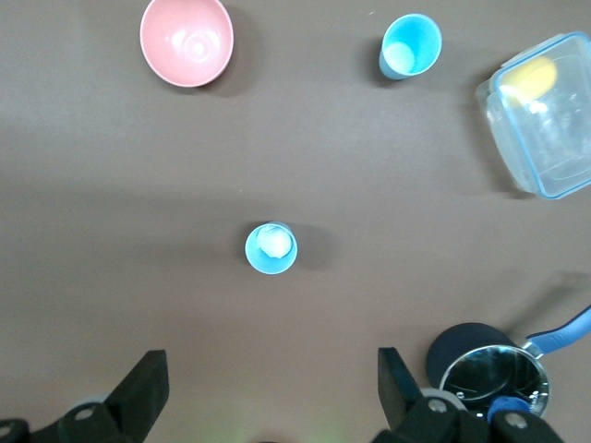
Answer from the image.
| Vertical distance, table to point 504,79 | 4.9 cm |
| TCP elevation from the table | 44.4 cm |
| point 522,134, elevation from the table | 4.7 cm |
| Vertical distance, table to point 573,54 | 3.9 cm |
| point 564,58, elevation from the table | 3.8 cm |
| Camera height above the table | 59.3 cm |
